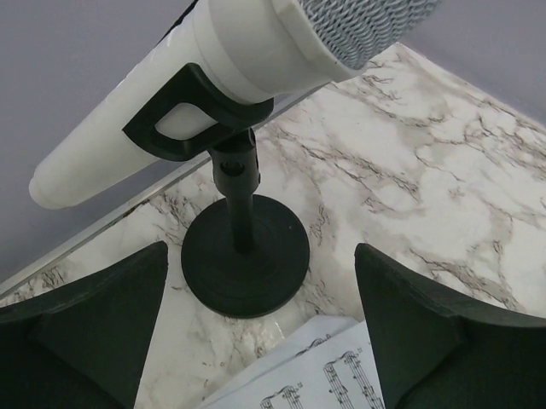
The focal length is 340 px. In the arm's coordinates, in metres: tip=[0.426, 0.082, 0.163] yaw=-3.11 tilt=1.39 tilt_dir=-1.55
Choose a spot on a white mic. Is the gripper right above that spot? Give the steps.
White mic: at (260, 50)
Spot straight below the gripper: (264, 314)
Error right in the picture ≈ 0.002 m
Error up in the picture ≈ 0.024 m
Picture right, in the arm's axes = (cos(yaw), sin(yaw)) = (cos(-3.11), sin(-3.11)) = (-1.000, -0.032)
Picture up, in the arm's axes = (-sin(yaw), cos(yaw)) = (0.032, -1.000)
Move = error right × picture right + error up × picture up = 0.002 × (-1.000, -0.032) + 0.024 × (0.032, -1.000) = (-0.001, -0.024) m
Goal = tip + move = (0.426, 0.082) + (-0.001, -0.024) = (0.425, 0.058) m
Length of the move = √((-0.001)² + (-0.024)²) = 0.024 m
Lined up (within 0.02 m)? 0.024 ≥ 0.02, so no
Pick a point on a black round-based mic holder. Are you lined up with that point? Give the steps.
Black round-based mic holder: at (245, 247)
Spot straight below the gripper: (264, 314)
Error right in the picture ≈ -0.015 m
Error up in the picture ≈ 0.050 m
Picture right, in the arm's axes = (cos(yaw), sin(yaw)) = (cos(-3.11), sin(-3.11)) = (-1.000, -0.032)
Picture up, in the arm's axes = (-sin(yaw), cos(yaw)) = (0.032, -1.000)
Move = error right × picture right + error up × picture up = -0.015 × (-1.000, -0.032) + 0.050 × (0.032, -1.000) = (0.017, -0.050) m
Goal = tip + move = (0.426, 0.082) + (0.017, -0.050) = (0.443, 0.032) m
Length of the move = √(0.017² + (-0.050)²) = 0.053 m
Lined up (within 0.02 m)? 0.053 ≥ 0.02, so no
